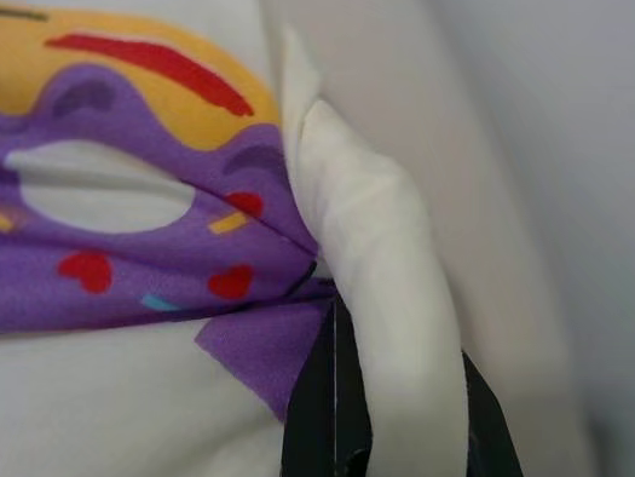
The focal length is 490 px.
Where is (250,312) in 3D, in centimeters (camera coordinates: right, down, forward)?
(-1.4, 1.6, 10.5)

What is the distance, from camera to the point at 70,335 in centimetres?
9.8

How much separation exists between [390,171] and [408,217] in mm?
10

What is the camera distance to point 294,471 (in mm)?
65

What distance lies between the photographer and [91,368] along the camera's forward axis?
0.305ft

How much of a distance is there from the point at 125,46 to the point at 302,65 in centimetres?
3.8

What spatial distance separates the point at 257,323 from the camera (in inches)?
4.03

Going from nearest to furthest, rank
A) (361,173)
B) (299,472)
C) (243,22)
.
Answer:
(299,472) < (361,173) < (243,22)

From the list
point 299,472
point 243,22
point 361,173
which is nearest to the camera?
point 299,472

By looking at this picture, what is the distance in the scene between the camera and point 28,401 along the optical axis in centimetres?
8.9

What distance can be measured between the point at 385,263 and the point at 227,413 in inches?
1.79

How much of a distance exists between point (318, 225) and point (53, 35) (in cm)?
7.0

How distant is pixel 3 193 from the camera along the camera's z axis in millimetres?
98

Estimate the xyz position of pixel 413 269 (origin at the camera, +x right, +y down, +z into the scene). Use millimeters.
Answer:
(14, 5, 74)

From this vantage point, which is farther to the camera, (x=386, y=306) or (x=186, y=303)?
(x=186, y=303)

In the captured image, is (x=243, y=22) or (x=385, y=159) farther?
(x=243, y=22)

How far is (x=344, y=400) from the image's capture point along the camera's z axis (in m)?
0.072

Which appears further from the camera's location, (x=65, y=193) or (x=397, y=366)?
(x=65, y=193)

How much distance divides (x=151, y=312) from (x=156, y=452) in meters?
0.025

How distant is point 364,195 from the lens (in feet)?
0.273

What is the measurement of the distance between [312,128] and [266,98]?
1.9 cm

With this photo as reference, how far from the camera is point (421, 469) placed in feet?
0.214

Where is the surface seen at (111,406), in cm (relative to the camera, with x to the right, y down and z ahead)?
(-3.7, 3.0, 9.1)
